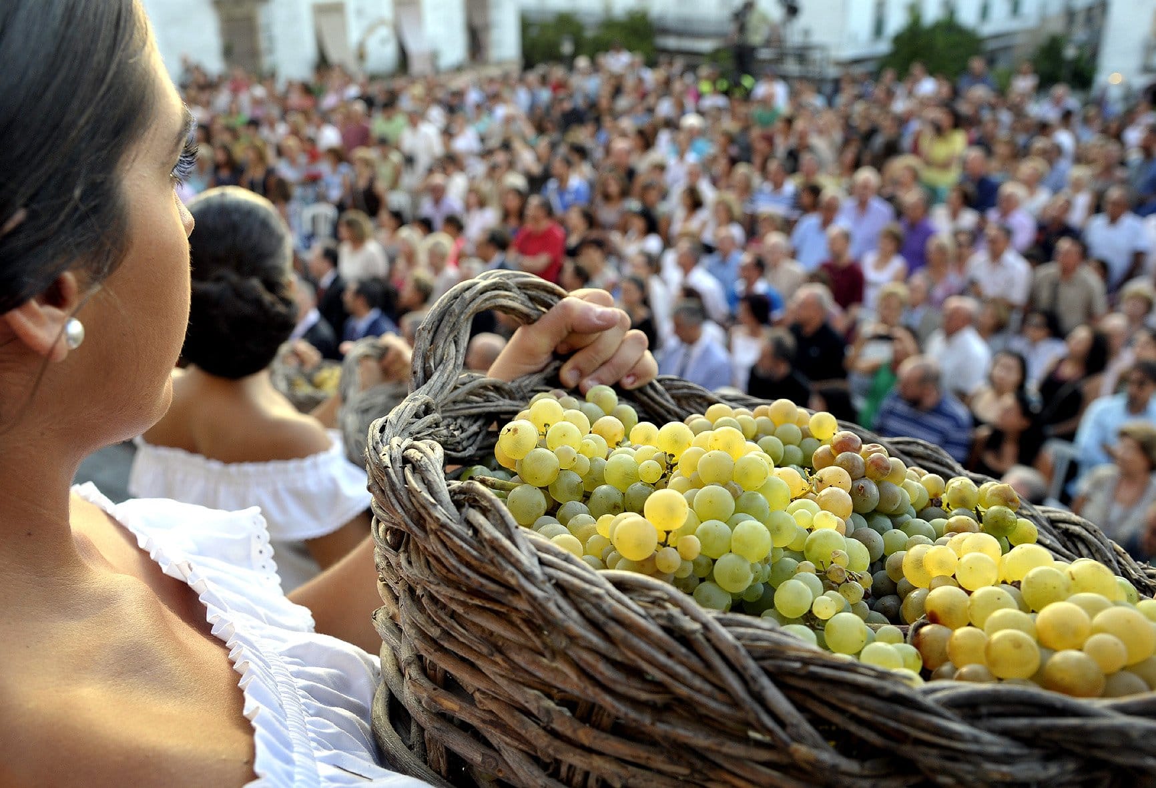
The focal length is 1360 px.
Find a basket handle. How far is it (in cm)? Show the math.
Pixel: (460, 314)
Edges: (414, 367), (541, 277)
Size in the image = √((541 − 414)² + (367 − 277)²) = 156 px
Actual size ≈ 14.1 cm
Distance = focal length × actual size ÷ size in the image = 1360 × 14.1 ÷ 156 = 122.9 cm
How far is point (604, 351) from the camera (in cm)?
129.2
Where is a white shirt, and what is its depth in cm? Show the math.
Pixel: (267, 489)
Edges: (131, 470), (364, 510)
Size in the image = √((364 − 131)² + (510 − 470)²) = 236 px
Actual size ≈ 30.2 cm
Distance = focal length × actual size ÷ size in the image = 1360 × 30.2 ÷ 236 = 174.0 cm
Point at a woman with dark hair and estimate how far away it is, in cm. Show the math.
Pixel: (243, 399)
Edges: (208, 191), (288, 590)
Size in the image = √((288 − 208)² + (590 − 191)²) = 407 px
Actual size ≈ 52.1 cm
Distance = focal length × actual size ÷ size in the image = 1360 × 52.1 ÷ 407 = 174.1 cm
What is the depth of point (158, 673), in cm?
104.5
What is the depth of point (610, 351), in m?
1.29
